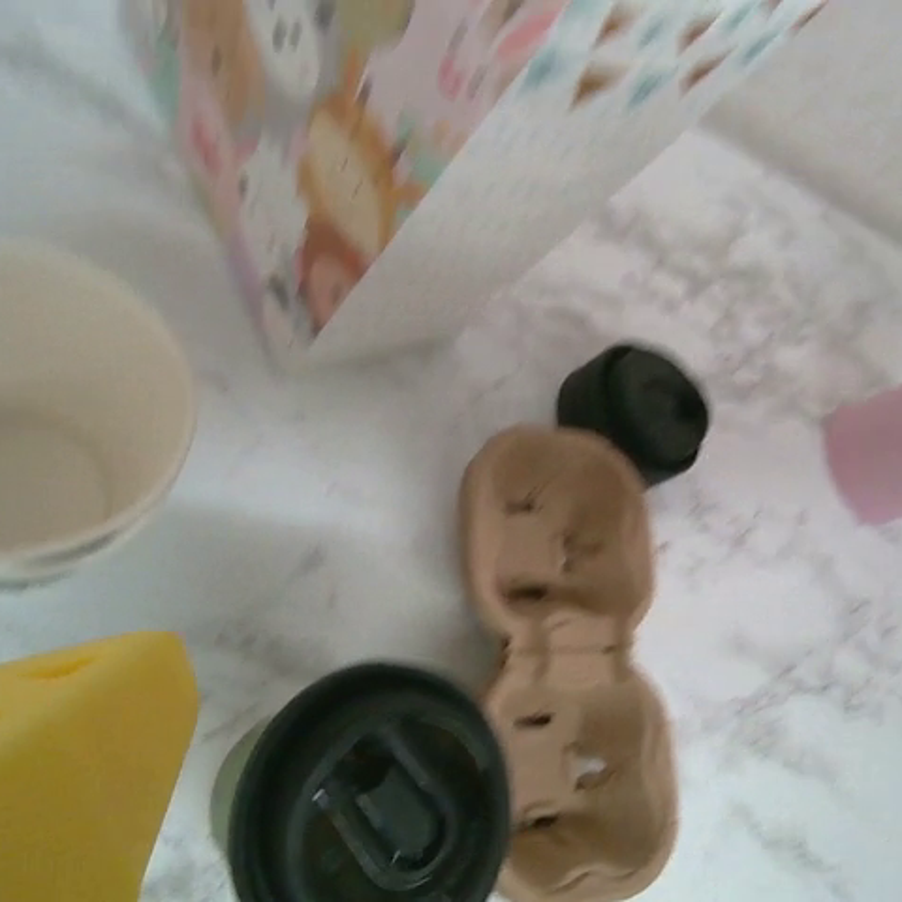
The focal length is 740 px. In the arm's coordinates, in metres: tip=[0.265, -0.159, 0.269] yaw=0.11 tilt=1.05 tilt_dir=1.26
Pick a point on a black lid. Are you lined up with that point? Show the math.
Black lid: at (373, 790)
Spot straight below the gripper: (183, 723)
Offset right in the picture ≈ 0.033 m
Offset up in the picture ≈ -0.020 m
Picture right, in the arm's axes = (cos(yaw), sin(yaw)) = (cos(0.11), sin(0.11)) = (0.994, 0.110)
Picture up, in the arm's axes = (-sin(yaw), cos(yaw)) = (-0.110, 0.994)
Move = offset right × picture right + offset up × picture up = 0.033 × (0.994, 0.110) + (-0.020) × (-0.110, 0.994) = (0.035, -0.016) m
New position = tip + move = (0.265, -0.159) + (0.035, -0.016) = (0.300, -0.175) m
Length of the move = √(0.035² + (-0.016)²) = 0.038 m
Lined up (within 0.02 m)? 0.038 ≥ 0.02, so no
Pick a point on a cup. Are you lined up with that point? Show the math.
Cup: at (76, 386)
Spot straight below the gripper: (183, 723)
Offset right in the picture ≈ -0.066 m
Offset up in the picture ≈ 0.100 m
Picture right, in the arm's axes = (cos(yaw), sin(yaw)) = (cos(0.11), sin(0.11)) = (0.994, 0.110)
Picture up, in the arm's axes = (-sin(yaw), cos(yaw)) = (-0.110, 0.994)
Move = offset right × picture right + offset up × picture up = -0.066 × (0.994, 0.110) + 0.100 × (-0.110, 0.994) = (-0.077, 0.092) m
New position = tip + move = (0.265, -0.159) + (-0.077, 0.092) = (0.188, -0.067) m
Length of the move = √((-0.077)² + 0.092²) = 0.120 m
Lined up (within 0.02 m)? 0.120 ≥ 0.02, so no
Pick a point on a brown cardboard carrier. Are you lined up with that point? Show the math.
Brown cardboard carrier: at (551, 506)
Spot straight below the gripper: (183, 723)
Offset right in the picture ≈ 0.160 m
Offset up in the picture ≈ 0.118 m
Picture right, in the arm's axes = (cos(yaw), sin(yaw)) = (cos(0.11), sin(0.11)) = (0.994, 0.110)
Picture up, in the arm's axes = (-sin(yaw), cos(yaw)) = (-0.110, 0.994)
Move = offset right × picture right + offset up × picture up = 0.160 × (0.994, 0.110) + 0.118 × (-0.110, 0.994) = (0.146, 0.135) m
New position = tip + move = (0.265, -0.159) + (0.146, 0.135) = (0.411, -0.024) m
Length of the move = √(0.146² + 0.135²) = 0.199 m
Lined up (within 0.02 m)? 0.199 ≥ 0.02, so no
